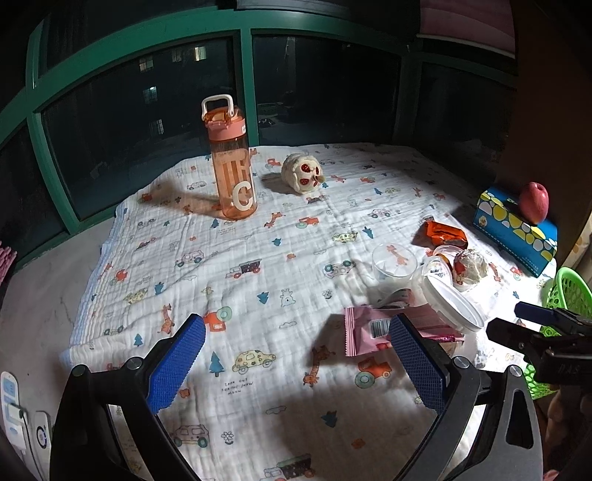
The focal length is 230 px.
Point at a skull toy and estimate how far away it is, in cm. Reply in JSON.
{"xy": [301, 173], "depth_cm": 46.0}
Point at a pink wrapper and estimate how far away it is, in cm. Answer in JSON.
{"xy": [366, 331], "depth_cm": 21.7}
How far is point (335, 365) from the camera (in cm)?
23.1
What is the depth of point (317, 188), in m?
0.518
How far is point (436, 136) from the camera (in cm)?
66.8
